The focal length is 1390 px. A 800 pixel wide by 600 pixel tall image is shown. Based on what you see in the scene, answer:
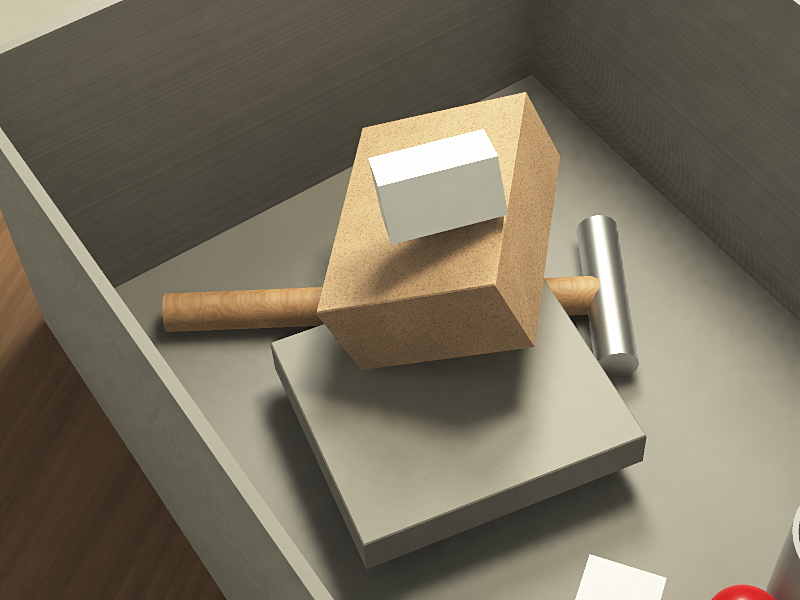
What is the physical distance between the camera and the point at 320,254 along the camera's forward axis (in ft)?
3.043

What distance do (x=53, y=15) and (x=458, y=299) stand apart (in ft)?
5.049

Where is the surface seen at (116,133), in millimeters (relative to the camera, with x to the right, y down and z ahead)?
(-168, -99, 824)

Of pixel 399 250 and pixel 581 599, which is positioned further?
pixel 399 250

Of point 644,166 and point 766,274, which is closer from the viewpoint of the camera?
point 766,274

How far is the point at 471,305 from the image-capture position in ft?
2.450

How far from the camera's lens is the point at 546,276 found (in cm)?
91.0

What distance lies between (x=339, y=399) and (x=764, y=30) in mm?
317

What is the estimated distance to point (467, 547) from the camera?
2.598 feet

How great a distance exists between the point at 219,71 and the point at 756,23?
0.315 meters

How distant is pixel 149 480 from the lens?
32.54 inches

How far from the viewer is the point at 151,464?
78.1 centimetres

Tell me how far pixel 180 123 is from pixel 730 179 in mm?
344

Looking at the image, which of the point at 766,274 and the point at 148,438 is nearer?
the point at 148,438

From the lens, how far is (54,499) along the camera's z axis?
82.3 cm

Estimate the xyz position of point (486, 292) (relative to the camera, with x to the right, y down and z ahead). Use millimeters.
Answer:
(46, -4, 735)

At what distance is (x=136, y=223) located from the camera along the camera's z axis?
0.886m
